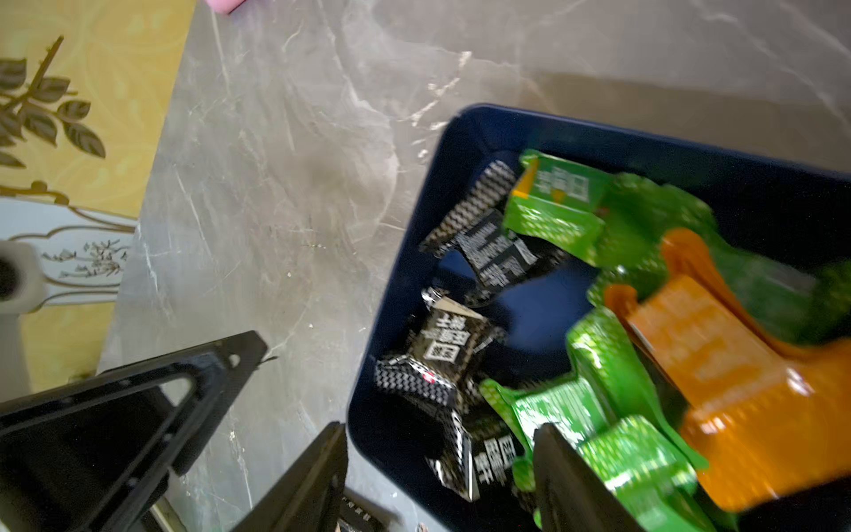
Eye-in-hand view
How far should the fingers shift up or down, in the wrist frame, to be in line with the dark navy shallow storage box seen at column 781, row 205? up by 54mm
Which way, and how far, should the hand shift sideways to be centered on the dark navy shallow storage box? right by 146mm
How far to go forward till I'm level with the dark navy shallow storage box? around 61mm
